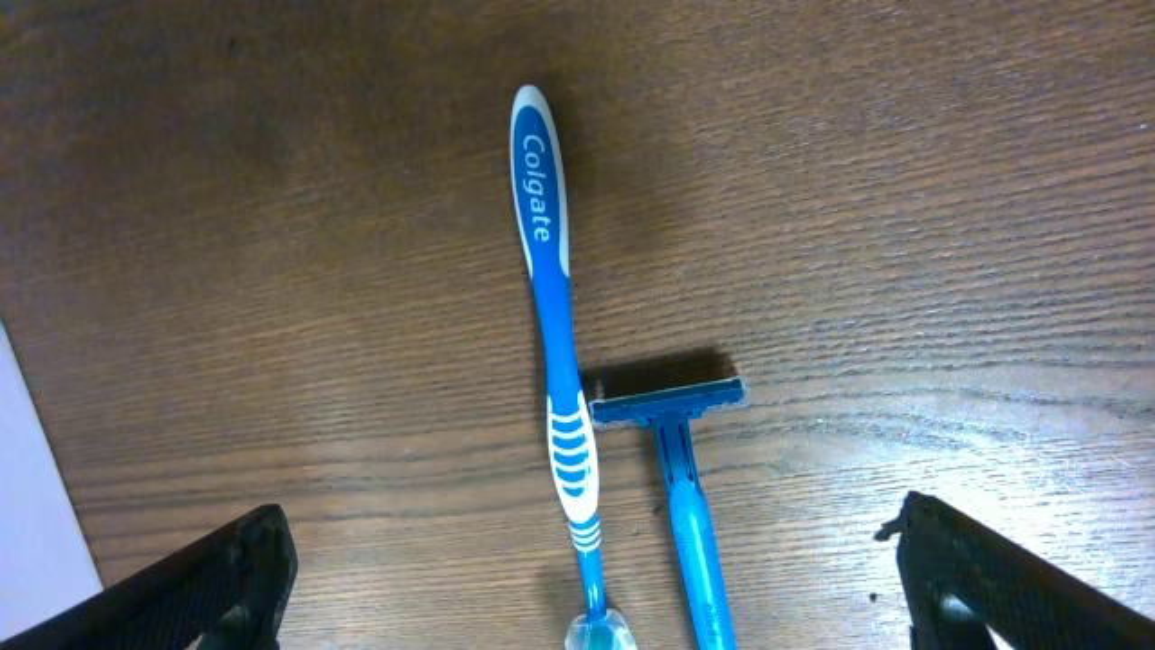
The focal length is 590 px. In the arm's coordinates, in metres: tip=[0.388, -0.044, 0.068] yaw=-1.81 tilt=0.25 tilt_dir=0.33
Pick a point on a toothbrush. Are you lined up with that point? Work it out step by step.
Toothbrush: pixel (531, 170)
Going straight down, the gripper lands at: (606, 399)
Gap right in the picture: about -0.020 m
Gap up in the picture: about 0.060 m
Picture right, in the arm's axes = (cos(yaw), sin(yaw)) = (cos(-1.81), sin(-1.81)) = (-0.237, -0.972)
Picture up, in the arm's axes = (-sin(yaw), cos(yaw)) = (0.972, -0.237)
Move = gap right * picture right + gap up * picture up = -0.020 * (-0.237, -0.972) + 0.060 * (0.972, -0.237) = (0.063, 0.005) m
New position = tip + move = (0.388, -0.044) + (0.063, 0.005) = (0.451, -0.039) m
Distance to move = sqrt(0.063^2 + 0.005^2) = 0.063 m
Lined up (within 0.02 m)? 0.063 >= 0.02, so no
